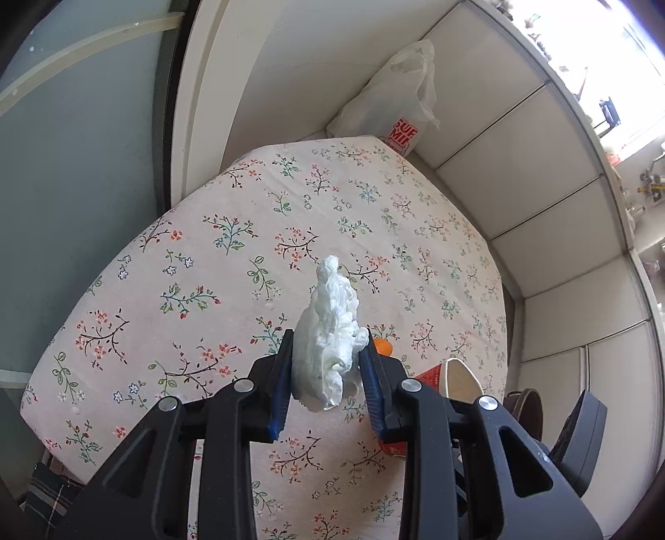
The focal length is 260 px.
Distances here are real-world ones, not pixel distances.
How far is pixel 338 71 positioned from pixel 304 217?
47.2cm

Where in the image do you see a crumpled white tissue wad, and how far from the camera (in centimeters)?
(330, 332), 10.1 centimeters

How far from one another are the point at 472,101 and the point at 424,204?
60.5 cm

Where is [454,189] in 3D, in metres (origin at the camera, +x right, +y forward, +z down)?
(0.522, 0.923, -0.351)

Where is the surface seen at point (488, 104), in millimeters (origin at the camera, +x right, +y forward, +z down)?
(554, 607, -587)

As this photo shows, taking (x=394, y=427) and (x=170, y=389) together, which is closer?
(x=394, y=427)

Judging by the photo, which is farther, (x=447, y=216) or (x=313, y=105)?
(x=313, y=105)

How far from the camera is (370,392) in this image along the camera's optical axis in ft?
0.267

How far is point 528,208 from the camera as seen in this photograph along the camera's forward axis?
2.519ft

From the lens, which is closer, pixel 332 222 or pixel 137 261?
pixel 137 261

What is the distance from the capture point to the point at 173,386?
0.166 metres

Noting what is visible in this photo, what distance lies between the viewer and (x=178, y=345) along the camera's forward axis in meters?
0.181

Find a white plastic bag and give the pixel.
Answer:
(390, 104)

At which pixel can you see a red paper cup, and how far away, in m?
(457,378), 0.199 m

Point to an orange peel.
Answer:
(382, 347)

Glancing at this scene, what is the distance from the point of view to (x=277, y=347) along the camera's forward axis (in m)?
0.223

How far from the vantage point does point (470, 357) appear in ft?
1.168

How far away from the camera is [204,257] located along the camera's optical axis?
218 mm

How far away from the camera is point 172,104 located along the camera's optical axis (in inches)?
4.88

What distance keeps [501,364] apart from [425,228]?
0.320 metres

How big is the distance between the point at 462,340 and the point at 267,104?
1.822 feet
